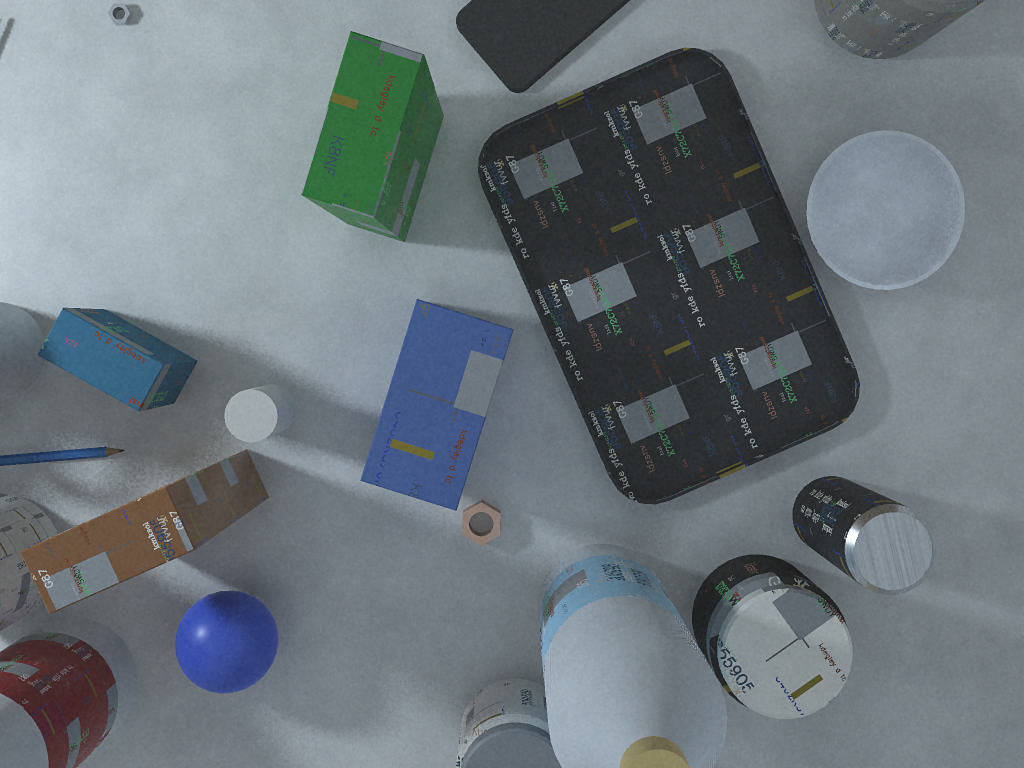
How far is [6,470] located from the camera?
0.797 m

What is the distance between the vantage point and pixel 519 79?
2.545 ft

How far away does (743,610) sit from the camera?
704 millimetres

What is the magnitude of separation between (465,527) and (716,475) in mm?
174

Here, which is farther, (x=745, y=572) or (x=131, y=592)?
(x=131, y=592)

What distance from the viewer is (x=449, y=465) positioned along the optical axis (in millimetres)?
721

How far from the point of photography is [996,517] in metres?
0.799

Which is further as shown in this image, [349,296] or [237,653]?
[349,296]

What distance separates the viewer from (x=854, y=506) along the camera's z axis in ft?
2.260

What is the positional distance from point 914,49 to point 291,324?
1.514ft

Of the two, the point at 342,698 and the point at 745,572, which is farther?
the point at 342,698

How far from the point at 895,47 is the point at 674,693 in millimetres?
450

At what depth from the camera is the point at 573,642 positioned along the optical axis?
0.594m

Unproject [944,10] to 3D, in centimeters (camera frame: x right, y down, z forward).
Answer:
(24.7, -21.3, 66.1)

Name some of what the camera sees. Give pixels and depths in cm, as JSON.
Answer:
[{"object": "can", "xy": [865, 534], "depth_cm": 66.4}, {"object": "nut", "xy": [114, 12], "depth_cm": 77.8}]

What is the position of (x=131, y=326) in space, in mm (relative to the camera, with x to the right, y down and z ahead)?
(-256, -39, 781)

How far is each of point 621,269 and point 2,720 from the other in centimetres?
46.4

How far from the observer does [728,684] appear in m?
0.708
